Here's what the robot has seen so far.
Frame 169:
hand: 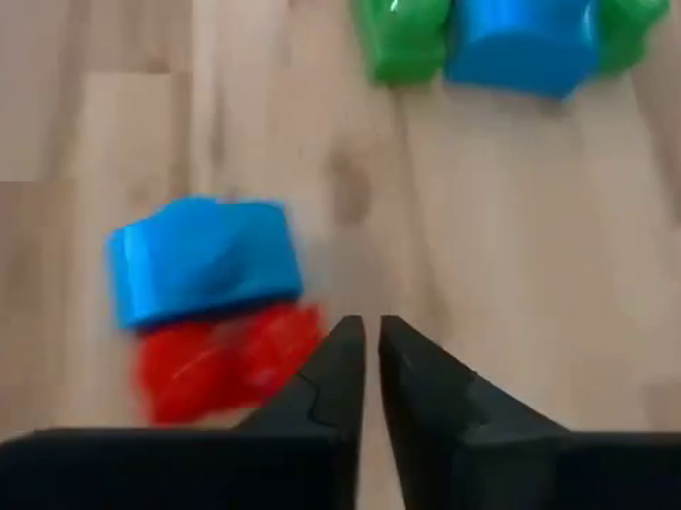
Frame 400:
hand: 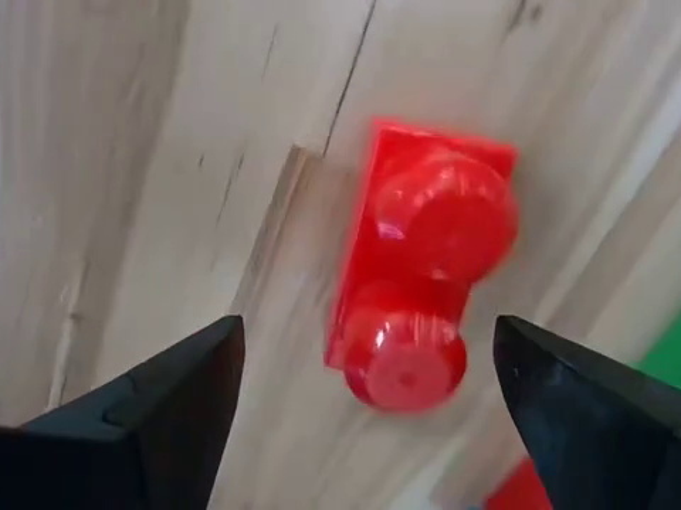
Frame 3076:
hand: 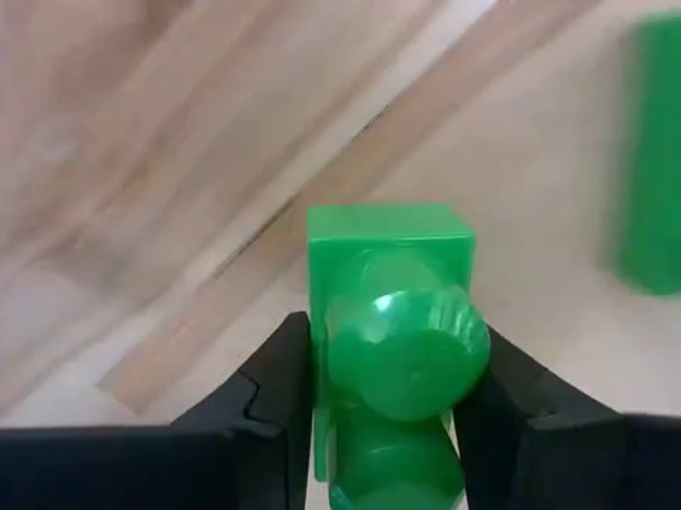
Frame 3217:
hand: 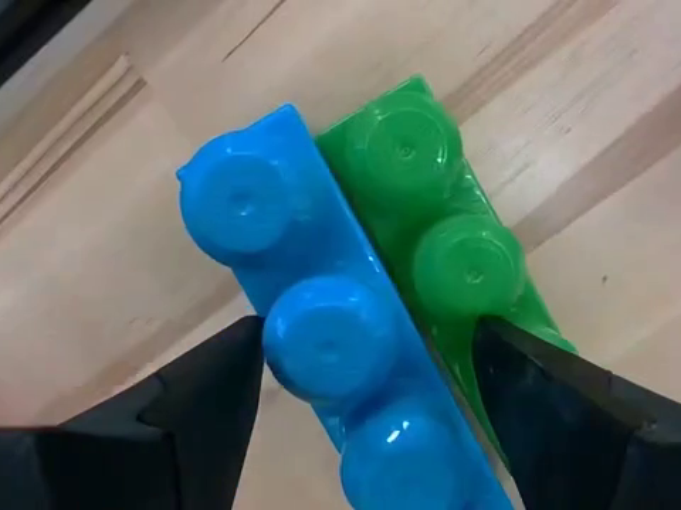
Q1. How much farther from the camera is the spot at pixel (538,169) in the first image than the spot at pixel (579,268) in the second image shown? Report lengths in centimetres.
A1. 8.6 cm

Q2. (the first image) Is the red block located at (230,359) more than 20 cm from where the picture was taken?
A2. no

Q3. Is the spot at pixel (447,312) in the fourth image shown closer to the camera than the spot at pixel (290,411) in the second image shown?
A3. yes

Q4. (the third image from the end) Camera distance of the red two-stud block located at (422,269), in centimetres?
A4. 9.4 cm

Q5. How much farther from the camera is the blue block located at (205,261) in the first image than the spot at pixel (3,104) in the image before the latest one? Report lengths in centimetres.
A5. 3.9 cm

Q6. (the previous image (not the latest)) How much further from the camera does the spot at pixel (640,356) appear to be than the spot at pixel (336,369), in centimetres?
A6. 6.5 cm

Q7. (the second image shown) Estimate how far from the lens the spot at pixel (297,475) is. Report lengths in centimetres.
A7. 15.9 cm

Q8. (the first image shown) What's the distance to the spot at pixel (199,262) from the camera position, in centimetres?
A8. 13.9 cm

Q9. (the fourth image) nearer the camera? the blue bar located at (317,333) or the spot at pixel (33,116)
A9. the blue bar located at (317,333)

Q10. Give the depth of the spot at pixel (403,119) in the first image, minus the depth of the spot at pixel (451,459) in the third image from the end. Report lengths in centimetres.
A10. 5.5 cm

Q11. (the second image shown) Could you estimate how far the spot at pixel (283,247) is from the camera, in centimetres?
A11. 12.7 cm

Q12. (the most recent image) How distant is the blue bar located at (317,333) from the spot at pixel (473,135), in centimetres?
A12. 7.7 cm

